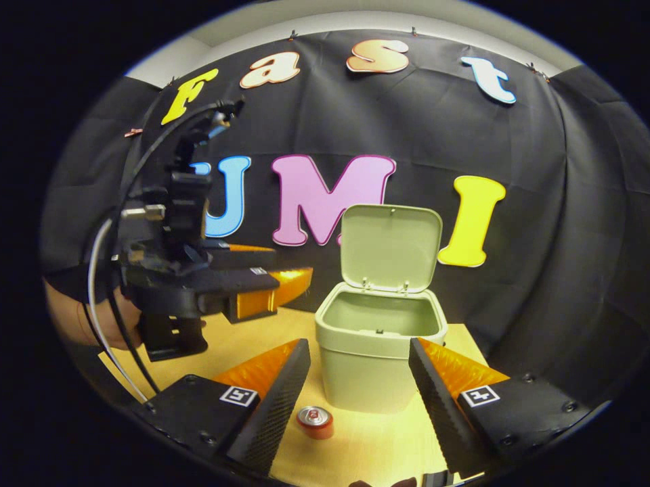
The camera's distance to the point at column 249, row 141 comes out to 58.0 cm.
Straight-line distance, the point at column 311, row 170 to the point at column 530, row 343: 97.3 cm.
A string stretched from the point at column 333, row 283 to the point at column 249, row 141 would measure 58.4 cm.
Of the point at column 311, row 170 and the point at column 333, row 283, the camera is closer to the point at column 311, row 170.
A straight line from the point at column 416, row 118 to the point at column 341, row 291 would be 54.2 cm long.
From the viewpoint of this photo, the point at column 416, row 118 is 45.1 cm away.
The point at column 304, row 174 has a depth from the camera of 57.1 cm.
